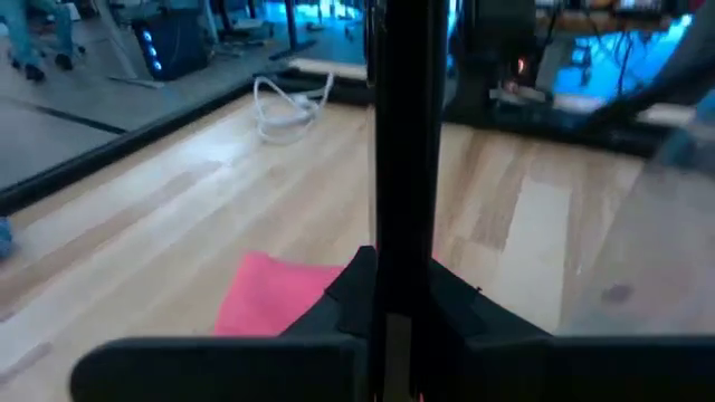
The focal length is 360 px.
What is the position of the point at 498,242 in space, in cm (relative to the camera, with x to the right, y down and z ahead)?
(12.6, 3.4, 32.8)

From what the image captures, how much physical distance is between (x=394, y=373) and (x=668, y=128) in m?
0.541

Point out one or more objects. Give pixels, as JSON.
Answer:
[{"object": "cloth", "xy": [277, 293]}]

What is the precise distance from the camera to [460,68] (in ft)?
1.543

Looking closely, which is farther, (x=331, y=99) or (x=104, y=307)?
(x=331, y=99)

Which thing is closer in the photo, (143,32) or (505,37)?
(505,37)

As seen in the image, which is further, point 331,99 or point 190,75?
point 190,75

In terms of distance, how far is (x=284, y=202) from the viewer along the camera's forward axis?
390mm

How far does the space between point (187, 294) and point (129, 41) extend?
454.5 cm

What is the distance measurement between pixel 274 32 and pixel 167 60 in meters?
1.705

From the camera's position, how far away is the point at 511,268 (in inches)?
11.86

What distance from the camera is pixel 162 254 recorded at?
32.9 cm

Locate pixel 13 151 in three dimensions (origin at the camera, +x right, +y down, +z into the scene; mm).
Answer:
(-2532, -398, 2617)

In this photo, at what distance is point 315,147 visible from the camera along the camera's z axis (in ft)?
1.615

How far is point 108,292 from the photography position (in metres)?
0.294

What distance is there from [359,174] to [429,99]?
370 mm

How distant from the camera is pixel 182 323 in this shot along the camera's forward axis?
0.877 ft

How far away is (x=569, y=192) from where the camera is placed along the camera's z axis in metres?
0.389
